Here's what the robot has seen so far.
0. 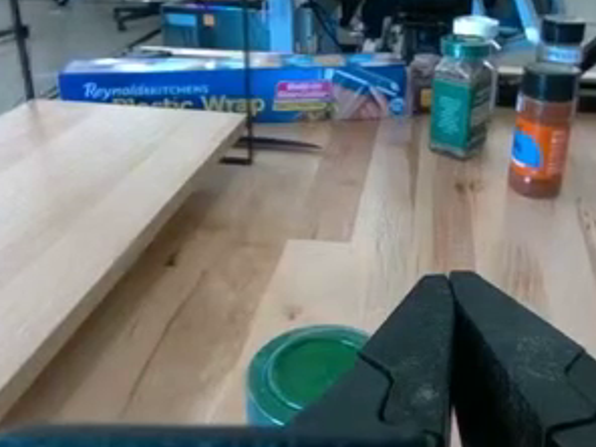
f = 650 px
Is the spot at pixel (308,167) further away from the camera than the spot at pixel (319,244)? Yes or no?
yes
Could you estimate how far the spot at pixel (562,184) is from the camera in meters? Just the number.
0.527
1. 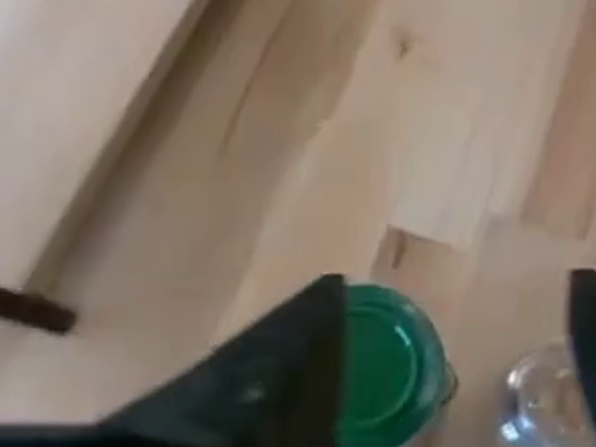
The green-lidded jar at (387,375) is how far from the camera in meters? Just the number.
0.170
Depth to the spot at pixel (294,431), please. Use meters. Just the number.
0.075
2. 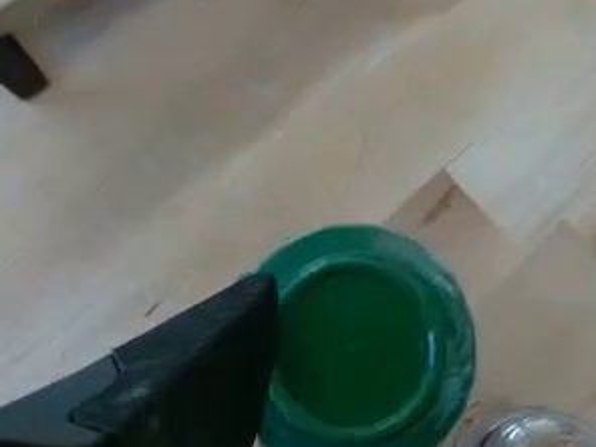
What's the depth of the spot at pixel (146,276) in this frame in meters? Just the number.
0.227
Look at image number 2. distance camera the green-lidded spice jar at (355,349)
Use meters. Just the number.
0.116
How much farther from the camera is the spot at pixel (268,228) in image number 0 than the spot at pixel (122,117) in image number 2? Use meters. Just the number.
0.247
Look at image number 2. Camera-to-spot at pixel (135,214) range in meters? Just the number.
0.231
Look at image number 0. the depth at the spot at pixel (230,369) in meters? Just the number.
0.356
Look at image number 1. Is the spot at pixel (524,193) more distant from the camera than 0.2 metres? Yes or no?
yes
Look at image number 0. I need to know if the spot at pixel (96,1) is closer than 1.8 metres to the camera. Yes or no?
no
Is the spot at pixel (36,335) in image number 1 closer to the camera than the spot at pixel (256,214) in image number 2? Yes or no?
no
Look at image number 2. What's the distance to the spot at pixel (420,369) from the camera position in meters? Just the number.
0.114
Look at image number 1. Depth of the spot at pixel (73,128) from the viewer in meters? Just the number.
0.286
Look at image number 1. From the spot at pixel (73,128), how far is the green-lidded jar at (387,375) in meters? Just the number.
0.183
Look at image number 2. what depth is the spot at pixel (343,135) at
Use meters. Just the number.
0.235
